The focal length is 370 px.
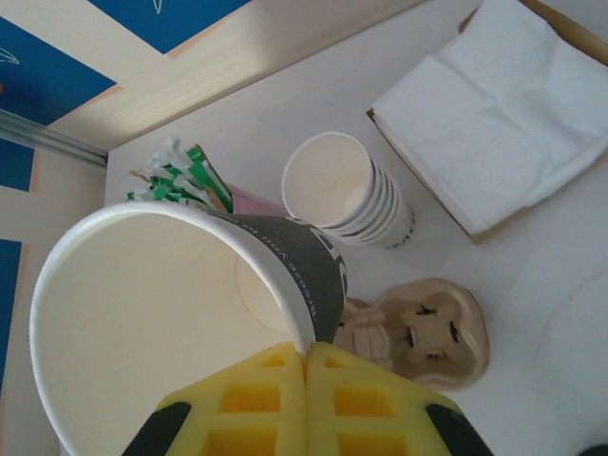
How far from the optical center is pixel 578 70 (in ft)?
1.237

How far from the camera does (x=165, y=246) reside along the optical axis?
0.438 feet

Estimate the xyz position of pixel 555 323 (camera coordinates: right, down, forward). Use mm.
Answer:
(259, 98, 378)

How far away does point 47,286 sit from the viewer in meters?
0.105

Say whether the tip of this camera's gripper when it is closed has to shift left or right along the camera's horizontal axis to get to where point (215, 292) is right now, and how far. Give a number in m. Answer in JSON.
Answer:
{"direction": "left", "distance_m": 0.038}

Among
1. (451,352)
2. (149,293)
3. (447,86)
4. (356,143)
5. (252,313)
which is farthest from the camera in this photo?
(447,86)

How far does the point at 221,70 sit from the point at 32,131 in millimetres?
454

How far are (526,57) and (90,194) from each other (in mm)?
907

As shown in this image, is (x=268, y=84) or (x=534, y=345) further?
(x=268, y=84)

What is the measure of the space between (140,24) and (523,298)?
25.04 inches

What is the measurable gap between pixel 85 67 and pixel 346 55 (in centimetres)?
44.7

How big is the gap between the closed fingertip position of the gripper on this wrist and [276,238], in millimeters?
33

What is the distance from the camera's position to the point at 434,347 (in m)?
0.393

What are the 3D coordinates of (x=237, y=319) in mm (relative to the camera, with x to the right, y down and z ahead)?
(-28, 40, 163)

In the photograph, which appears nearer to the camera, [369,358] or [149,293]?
[149,293]

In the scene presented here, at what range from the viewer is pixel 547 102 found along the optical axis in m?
0.385

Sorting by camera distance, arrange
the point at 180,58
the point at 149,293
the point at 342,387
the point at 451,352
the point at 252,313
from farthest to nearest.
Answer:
the point at 180,58, the point at 451,352, the point at 252,313, the point at 149,293, the point at 342,387

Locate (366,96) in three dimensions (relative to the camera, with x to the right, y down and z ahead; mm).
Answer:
(94, -194, 549)

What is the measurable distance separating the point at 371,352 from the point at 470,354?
9.4cm

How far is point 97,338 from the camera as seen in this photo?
0.123 meters

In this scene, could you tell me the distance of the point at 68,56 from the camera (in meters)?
0.609

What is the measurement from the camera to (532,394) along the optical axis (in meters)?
0.376

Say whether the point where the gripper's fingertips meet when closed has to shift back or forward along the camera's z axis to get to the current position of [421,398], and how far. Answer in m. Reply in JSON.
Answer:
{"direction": "back", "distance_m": 0.029}

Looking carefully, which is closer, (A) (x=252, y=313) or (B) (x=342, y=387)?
(B) (x=342, y=387)

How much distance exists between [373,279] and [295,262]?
40.0cm

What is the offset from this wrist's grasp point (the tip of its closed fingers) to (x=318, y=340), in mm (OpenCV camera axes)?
(3, -5, 2)

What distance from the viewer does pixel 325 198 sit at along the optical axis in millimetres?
340
